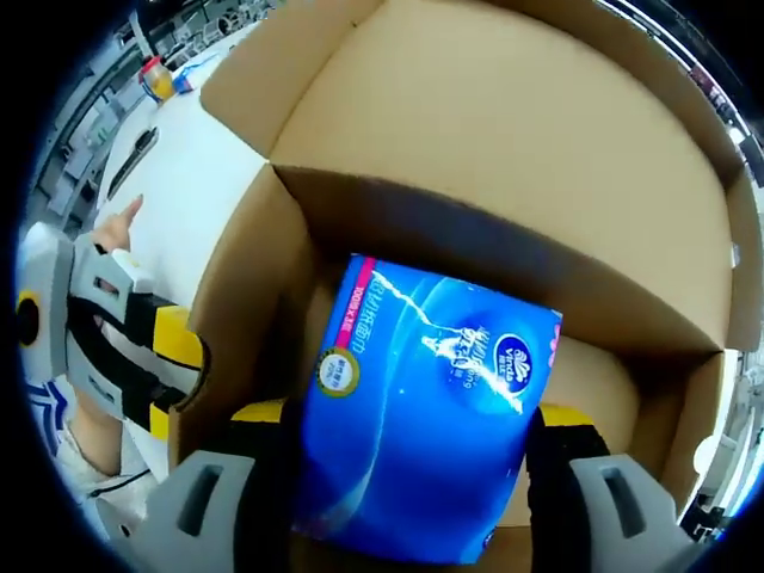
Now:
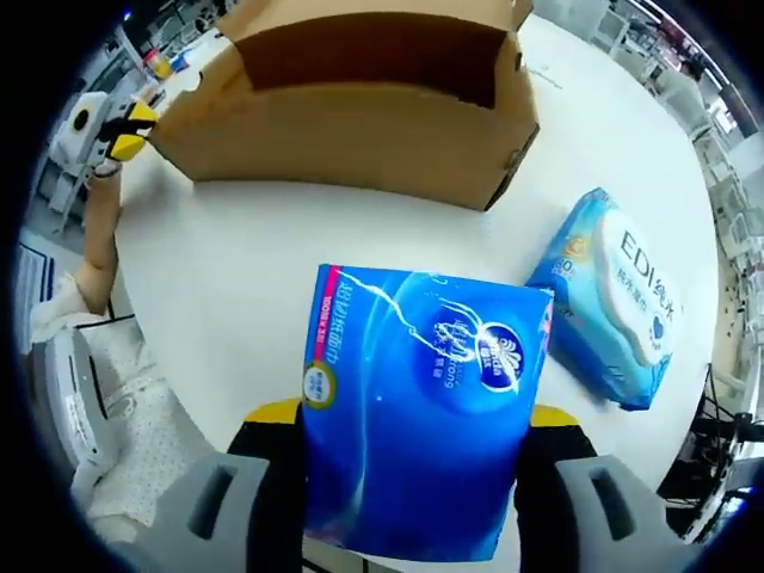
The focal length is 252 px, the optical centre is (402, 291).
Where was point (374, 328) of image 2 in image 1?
moved
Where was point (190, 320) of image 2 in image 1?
out of view
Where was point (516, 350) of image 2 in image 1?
moved
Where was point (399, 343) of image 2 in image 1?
moved
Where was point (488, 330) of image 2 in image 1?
moved
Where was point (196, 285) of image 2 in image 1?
out of view
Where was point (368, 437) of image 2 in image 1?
moved
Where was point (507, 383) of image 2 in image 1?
moved
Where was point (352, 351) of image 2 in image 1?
moved
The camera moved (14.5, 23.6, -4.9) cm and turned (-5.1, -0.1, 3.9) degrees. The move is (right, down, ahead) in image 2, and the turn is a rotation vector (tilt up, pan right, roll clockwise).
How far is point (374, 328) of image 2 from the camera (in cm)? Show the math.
Match in image 1: it moved, so can't triangulate
Estimated depth ≈ 7.5 cm
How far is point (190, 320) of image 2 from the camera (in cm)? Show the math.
Match in image 1: out of view, so can't triangulate
Estimated depth ≈ 14.8 cm
